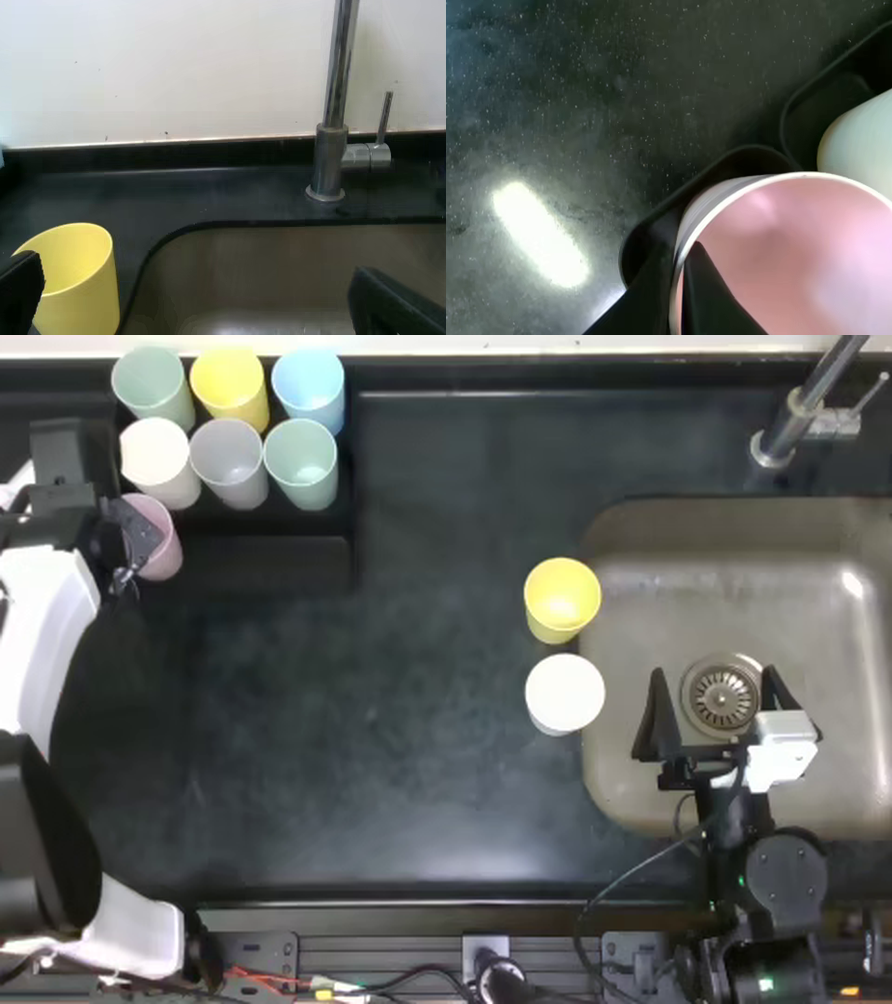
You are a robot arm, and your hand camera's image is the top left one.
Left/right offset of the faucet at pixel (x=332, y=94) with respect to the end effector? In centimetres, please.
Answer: 15.7 cm to the right
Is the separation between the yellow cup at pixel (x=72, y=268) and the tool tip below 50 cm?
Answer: yes
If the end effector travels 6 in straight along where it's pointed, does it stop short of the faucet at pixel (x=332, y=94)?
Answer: yes
